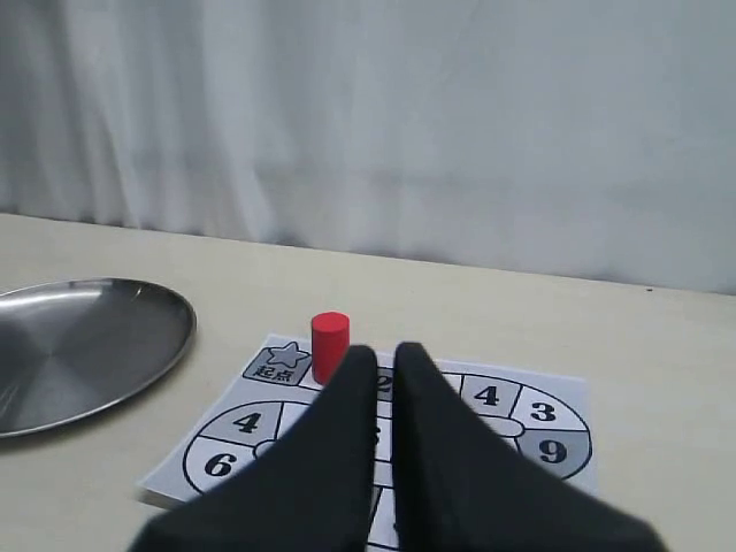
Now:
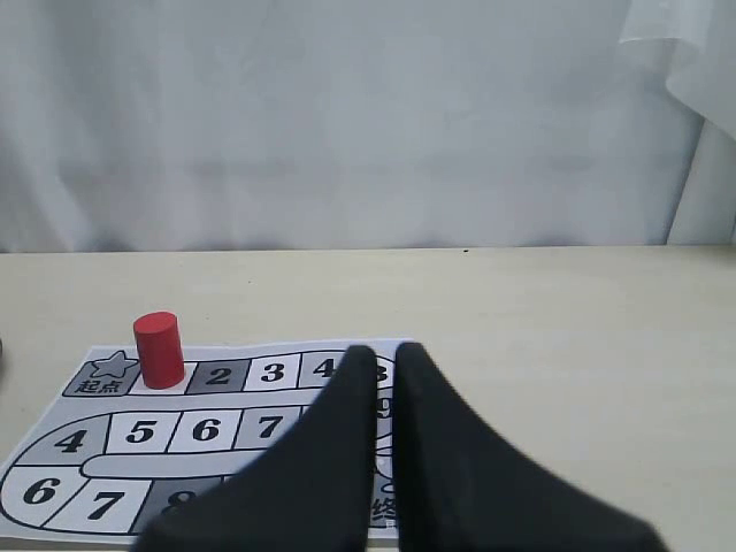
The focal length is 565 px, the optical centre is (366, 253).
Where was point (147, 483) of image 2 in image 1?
hidden
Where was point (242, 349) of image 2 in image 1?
hidden
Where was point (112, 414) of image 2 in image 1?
[283, 402]
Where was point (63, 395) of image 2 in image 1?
[243, 376]
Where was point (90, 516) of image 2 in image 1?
hidden
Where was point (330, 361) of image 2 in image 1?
[493, 389]
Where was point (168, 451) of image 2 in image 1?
hidden
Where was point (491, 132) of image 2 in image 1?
[700, 163]
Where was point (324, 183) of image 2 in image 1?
[500, 201]
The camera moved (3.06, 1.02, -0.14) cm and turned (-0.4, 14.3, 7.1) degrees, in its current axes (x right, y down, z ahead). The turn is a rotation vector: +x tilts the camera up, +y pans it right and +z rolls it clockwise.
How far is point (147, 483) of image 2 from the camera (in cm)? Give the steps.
In image 1: hidden, so can't triangulate
Depth by eye ≈ 38.3 cm
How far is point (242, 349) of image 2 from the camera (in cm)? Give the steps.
In image 1: hidden, so can't triangulate
Depth by eye ≈ 52.9 cm
